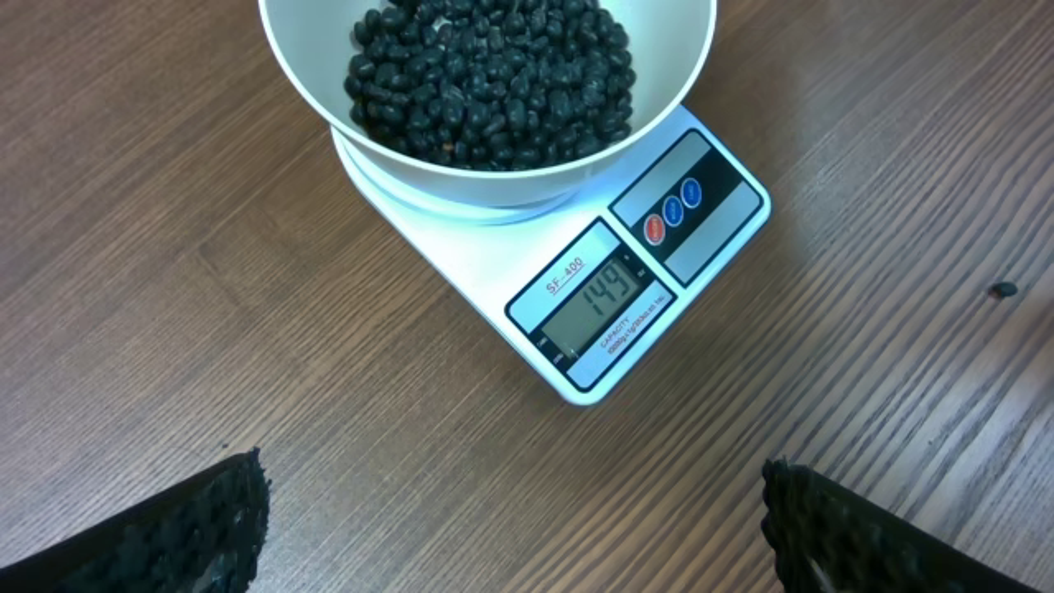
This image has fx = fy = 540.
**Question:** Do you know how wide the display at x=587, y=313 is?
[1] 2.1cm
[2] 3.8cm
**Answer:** [1] 2.1cm

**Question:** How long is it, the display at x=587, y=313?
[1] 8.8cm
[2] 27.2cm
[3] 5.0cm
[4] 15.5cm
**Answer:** [3] 5.0cm

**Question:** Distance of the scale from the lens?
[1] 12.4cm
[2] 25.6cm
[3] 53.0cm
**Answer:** [2] 25.6cm

